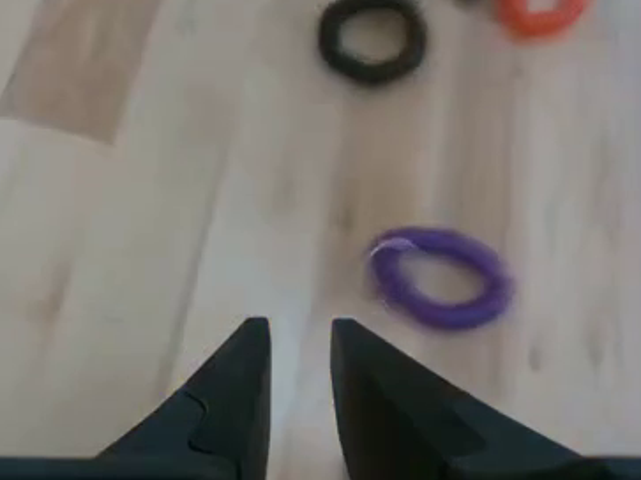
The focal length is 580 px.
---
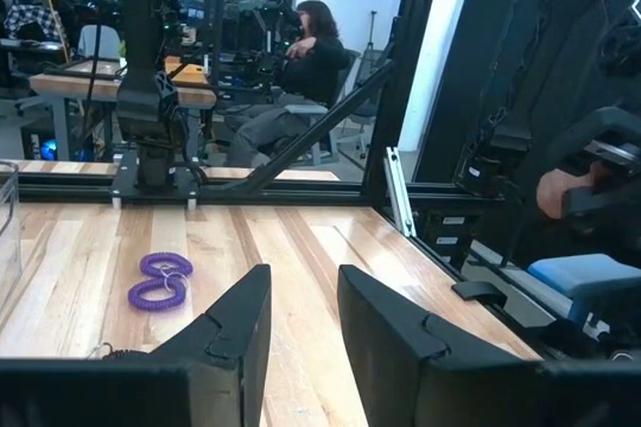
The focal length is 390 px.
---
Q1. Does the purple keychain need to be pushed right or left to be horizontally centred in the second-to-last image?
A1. left

